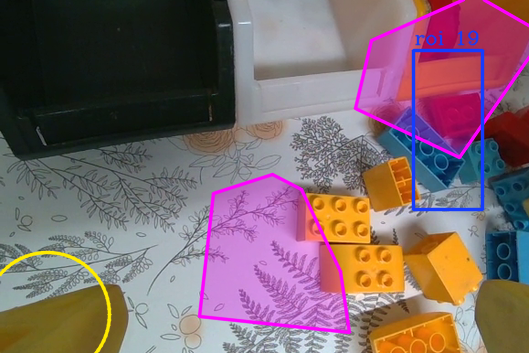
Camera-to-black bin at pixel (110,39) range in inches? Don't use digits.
Ten inches.

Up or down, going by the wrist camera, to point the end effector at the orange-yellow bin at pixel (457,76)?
Up.

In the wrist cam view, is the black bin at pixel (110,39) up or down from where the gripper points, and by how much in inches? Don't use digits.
Up: two inches.

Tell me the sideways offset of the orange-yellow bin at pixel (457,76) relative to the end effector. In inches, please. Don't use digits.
Right: five inches.

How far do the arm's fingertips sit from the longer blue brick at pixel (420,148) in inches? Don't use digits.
Eight inches.

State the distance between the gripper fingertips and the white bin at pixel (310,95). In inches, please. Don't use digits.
Seven inches.

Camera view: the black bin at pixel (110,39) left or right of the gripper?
Left.

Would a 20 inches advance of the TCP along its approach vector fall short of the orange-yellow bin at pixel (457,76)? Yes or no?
No.

